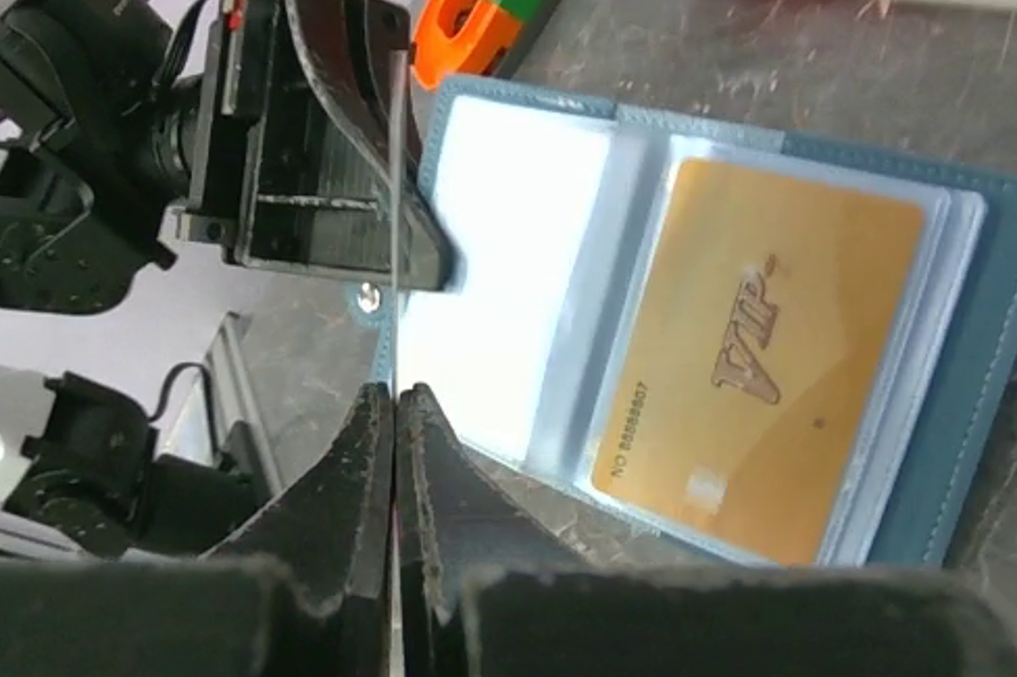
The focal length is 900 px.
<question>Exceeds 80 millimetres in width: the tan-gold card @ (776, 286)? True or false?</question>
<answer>False</answer>
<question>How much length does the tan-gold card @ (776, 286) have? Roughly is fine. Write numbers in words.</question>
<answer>Eighty-four millimetres</answer>
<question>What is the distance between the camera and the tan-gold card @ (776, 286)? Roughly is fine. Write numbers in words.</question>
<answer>Two hundred millimetres</answer>
